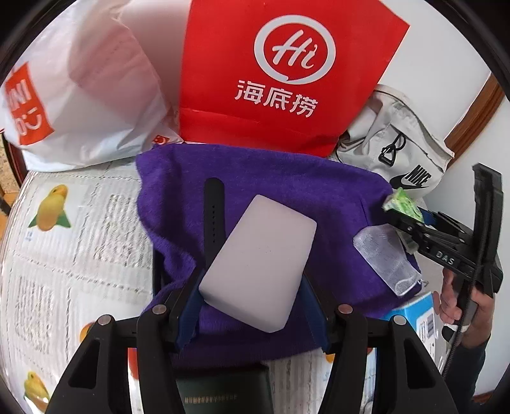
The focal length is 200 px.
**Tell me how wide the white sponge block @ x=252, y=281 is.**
My estimate is 1.9 inches.

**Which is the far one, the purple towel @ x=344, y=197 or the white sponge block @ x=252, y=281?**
Looks like the purple towel.

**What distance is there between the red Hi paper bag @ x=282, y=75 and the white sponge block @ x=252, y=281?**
About 7.9 inches.

